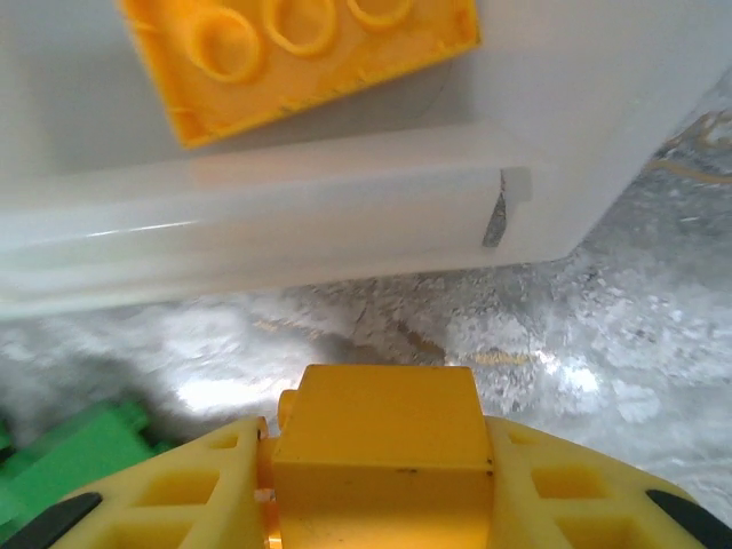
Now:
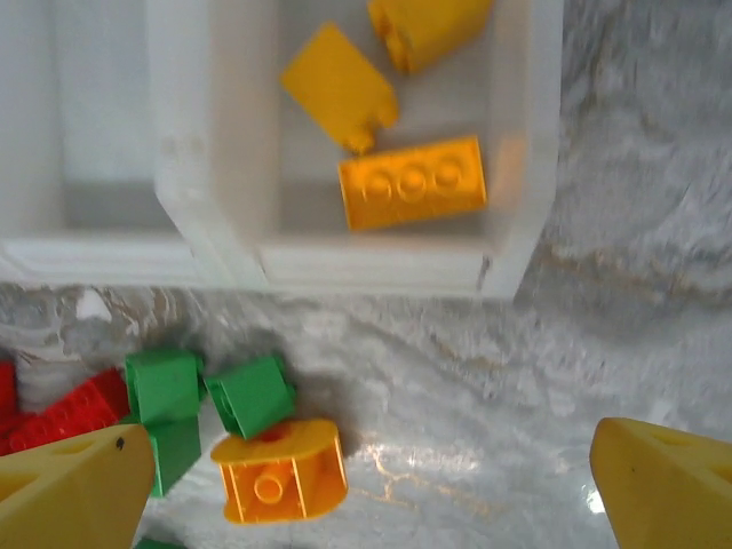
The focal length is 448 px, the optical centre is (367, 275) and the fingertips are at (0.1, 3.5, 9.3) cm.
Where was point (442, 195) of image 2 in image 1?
[372, 24]
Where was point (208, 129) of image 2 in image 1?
out of view
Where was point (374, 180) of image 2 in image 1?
[214, 16]
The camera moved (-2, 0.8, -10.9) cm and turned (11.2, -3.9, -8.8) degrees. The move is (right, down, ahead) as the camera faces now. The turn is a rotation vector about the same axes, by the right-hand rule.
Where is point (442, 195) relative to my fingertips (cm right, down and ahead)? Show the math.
Match in image 1: (372, 24)
Lens distortion: small
Without the rotation = (372, 24) rotated by (-11.2, 3.9, 8.8) degrees = (430, 133)
Shift in y = 133 - 195 = -62 px
Pixels from centre = 133 - 275 = -142 px
Depth = (focal length * move down - pixels from centre * move ahead) / shift = (448 * 0.8 - (-142) * (-10.9)) / (-62) = (358.4 - 1547.8) / (-62) = -1189.4 / (-62) = 19.2 cm
Right of the camera = (x - centre x) * depth / focal length = (442 - 367) * 19.2 / 448 = 3.2 cm
Down from the camera = (y - centre y) * depth / focal length = (195 - 275) * 19.2 / 448 = -3.4 cm
Offset = (right, down, depth) - fingertips = (3.2, -3.4, 19.2) - (0.1, 3.5, 9.3) = (3.1, -6.9, 9.9) cm
Between the fingers? no
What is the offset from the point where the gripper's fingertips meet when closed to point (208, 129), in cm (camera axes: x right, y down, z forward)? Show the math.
Match in image 1: out of view, so can't triangulate
Depth ≈ 14.6 cm
Right of the camera = (x - centre x) * depth / focal length = (208 - 367) * 14.6 / 448 = -5.2 cm
Down from the camera = (y - centre y) * depth / focal length = (129 - 275) * 14.6 / 448 = -4.8 cm
Offset = (right, down, depth) - fingertips = (-5.2, -4.8, 14.6) - (0.1, 3.5, 9.3) = (-5.3, -8.3, 5.3) cm
Between the fingers? no
